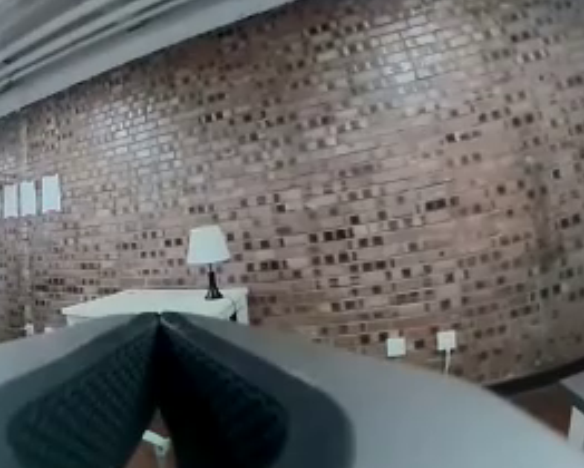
### What's the distance from my viewpoint to the surface at [359, 226]?
About 178 cm.

### Which is at a greater distance from the camera, the surface at [433, 310] or the surface at [34, 279]?
Probably the surface at [34, 279].

### closer one? the surface at [134, 268] / the surface at [460, 237]
The surface at [460, 237] sits closer.

### In this picture, how far from the camera is the surface at [270, 244]?
185 cm from the camera.

### i need the depth for the surface at [429, 212]
173 cm or so.

### What's the distance between the surface at [429, 212] and the surface at [270, 244]?
Looks like 80 cm.

